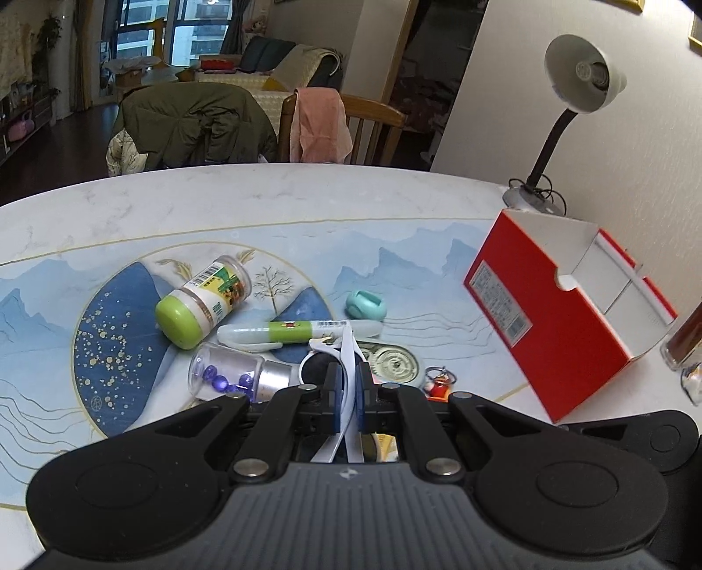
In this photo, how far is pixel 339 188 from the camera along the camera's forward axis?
0.496 m

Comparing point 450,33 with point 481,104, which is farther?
point 450,33

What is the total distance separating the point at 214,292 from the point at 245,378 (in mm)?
76

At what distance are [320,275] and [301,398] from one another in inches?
9.88

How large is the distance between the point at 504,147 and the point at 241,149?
87.3 cm

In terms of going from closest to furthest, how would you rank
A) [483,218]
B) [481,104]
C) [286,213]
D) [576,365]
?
[576,365] → [286,213] → [483,218] → [481,104]

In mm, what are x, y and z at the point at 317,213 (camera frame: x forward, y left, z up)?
(430, 40, 106)

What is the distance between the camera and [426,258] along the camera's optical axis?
1.344 ft

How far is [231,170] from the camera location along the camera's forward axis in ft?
1.563

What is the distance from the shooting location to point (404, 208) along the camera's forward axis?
1.637 ft

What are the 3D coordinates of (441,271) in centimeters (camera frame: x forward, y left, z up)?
(39.8, -11.7, 2.7)

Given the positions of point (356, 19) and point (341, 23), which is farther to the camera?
point (341, 23)

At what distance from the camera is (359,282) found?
34.9 cm

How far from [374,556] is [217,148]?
118.0cm

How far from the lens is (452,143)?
110.1 centimetres

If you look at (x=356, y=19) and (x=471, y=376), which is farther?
(x=356, y=19)

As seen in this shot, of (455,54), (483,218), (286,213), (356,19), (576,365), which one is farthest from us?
(455,54)

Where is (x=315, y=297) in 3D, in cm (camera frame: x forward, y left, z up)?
(31.9, 3.1, -0.5)

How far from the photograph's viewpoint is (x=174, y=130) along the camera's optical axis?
0.903 meters

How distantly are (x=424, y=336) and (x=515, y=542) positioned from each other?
281 mm

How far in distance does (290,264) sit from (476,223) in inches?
13.66

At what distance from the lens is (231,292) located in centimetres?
25.7

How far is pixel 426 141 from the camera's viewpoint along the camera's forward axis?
328.1 cm
